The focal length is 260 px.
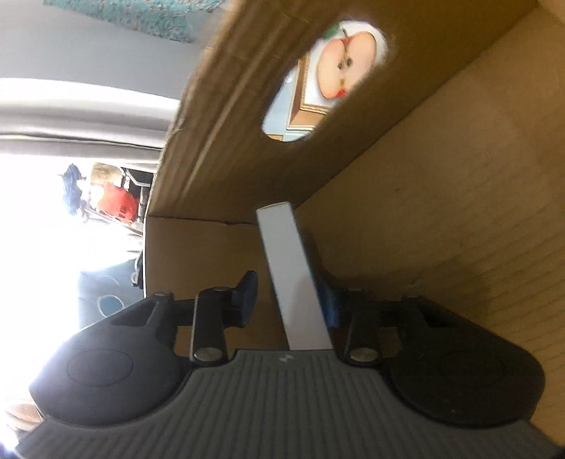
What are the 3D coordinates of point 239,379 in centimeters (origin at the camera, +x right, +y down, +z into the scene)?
(-1.0, 3.5, 4.9)

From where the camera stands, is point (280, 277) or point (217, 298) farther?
point (280, 277)

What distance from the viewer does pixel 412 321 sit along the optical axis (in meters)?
0.068

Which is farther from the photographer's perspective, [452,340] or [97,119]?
[97,119]

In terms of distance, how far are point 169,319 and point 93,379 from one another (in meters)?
0.035

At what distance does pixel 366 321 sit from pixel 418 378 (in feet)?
0.094

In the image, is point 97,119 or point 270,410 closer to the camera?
point 270,410

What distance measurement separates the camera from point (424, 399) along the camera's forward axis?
39 mm

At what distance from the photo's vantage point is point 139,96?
1.008 meters

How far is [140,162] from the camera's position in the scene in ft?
4.049

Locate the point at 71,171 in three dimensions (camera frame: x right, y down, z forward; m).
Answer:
(-1.839, -0.404, 1.666)

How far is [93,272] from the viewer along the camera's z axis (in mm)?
1835

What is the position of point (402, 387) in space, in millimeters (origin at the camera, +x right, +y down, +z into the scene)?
(25, 36, 44)

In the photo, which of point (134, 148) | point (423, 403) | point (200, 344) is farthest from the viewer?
point (134, 148)

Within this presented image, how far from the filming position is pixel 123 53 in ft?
3.325

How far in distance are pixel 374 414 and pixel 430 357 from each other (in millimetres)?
23

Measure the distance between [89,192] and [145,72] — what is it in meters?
1.474

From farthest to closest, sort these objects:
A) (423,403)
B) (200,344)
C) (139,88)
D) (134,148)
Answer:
1. (134,148)
2. (139,88)
3. (200,344)
4. (423,403)

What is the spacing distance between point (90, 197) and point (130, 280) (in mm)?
839

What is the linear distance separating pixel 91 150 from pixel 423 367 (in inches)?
58.27

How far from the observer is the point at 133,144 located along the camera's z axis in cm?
116.5

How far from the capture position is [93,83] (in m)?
0.848

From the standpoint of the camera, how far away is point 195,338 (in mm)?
63
